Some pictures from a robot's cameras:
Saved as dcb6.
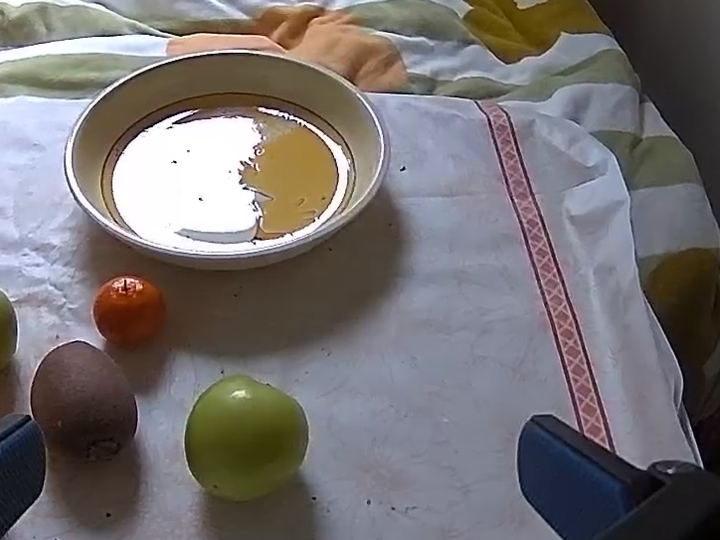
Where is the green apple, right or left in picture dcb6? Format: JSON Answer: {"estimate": "left"}
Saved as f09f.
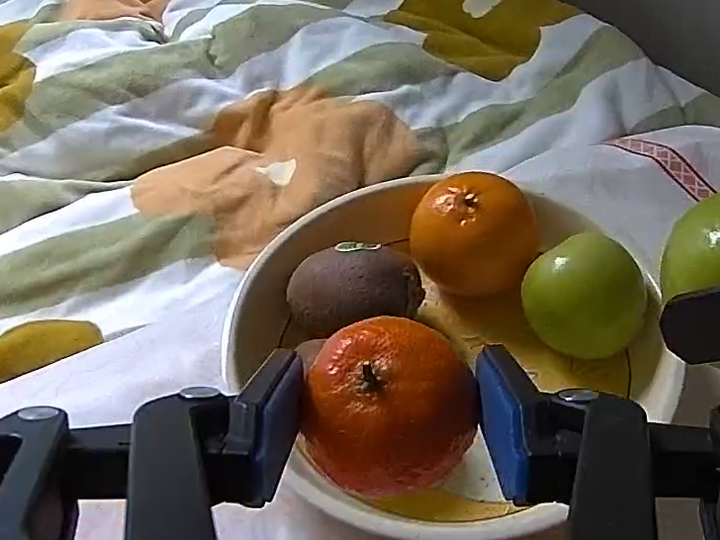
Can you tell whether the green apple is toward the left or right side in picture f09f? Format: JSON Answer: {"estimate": "right"}
